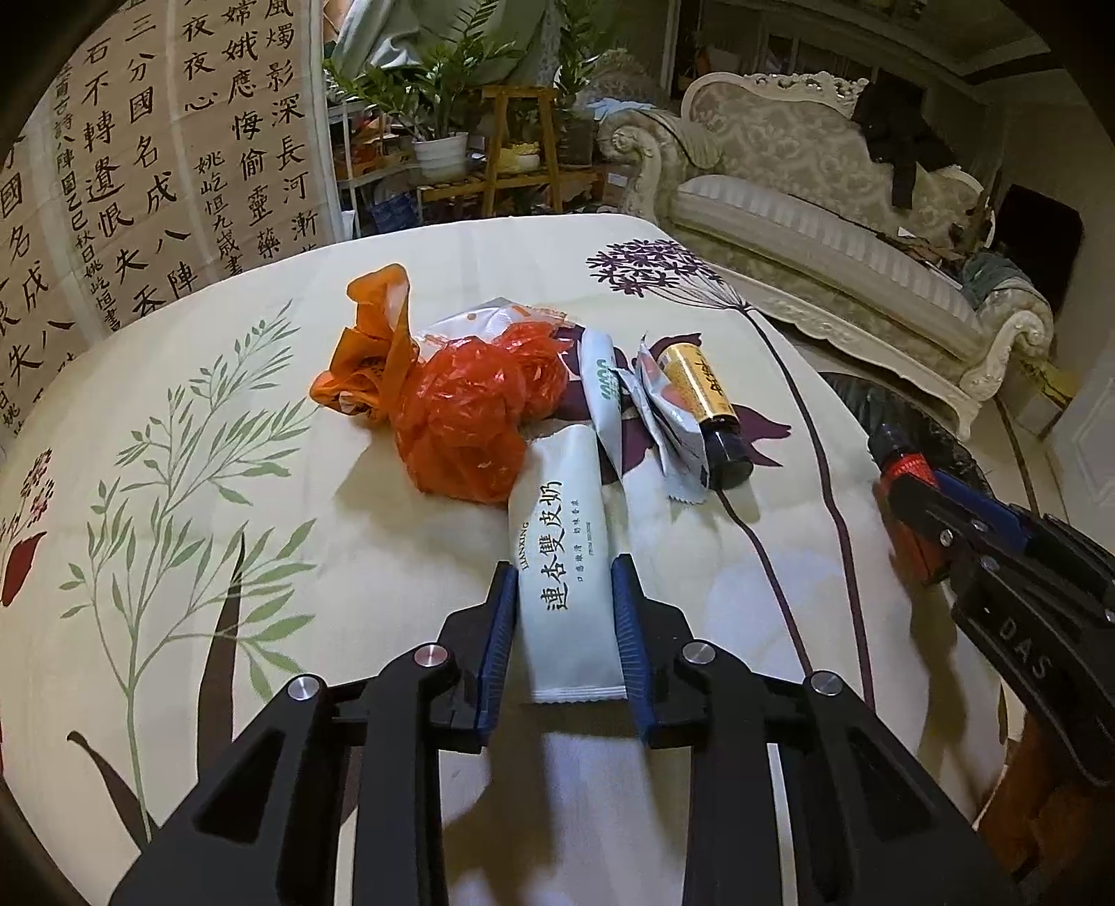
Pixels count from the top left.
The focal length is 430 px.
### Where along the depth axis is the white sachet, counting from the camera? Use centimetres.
About 12.1 centimeters.

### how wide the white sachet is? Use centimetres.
Best guess: 2.7 centimeters.

